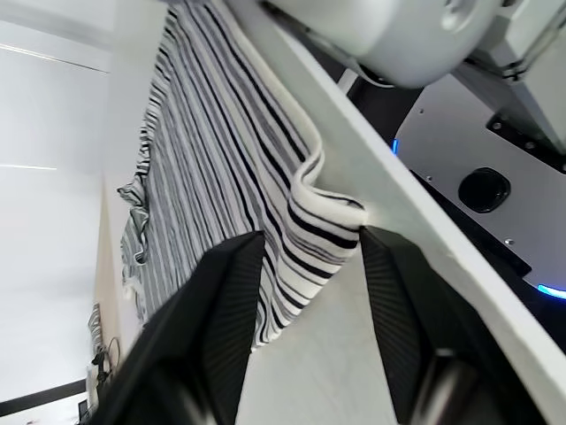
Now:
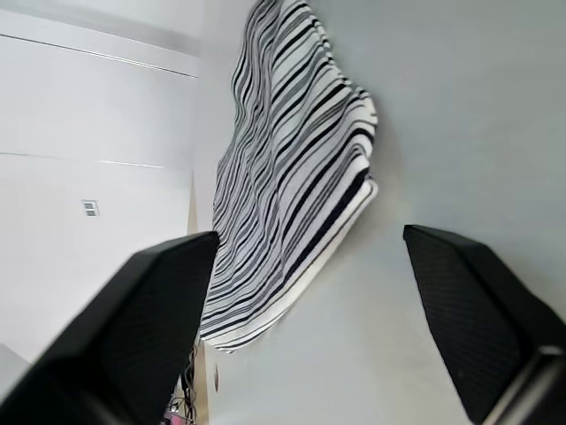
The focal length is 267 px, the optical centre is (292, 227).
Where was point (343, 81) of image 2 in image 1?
moved
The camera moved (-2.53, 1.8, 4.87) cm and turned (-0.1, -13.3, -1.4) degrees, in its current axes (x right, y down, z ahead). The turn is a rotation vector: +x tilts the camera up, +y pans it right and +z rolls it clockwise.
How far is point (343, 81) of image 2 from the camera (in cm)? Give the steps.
In image 1: it moved, so can't triangulate
Depth by eye ≈ 14.7 cm
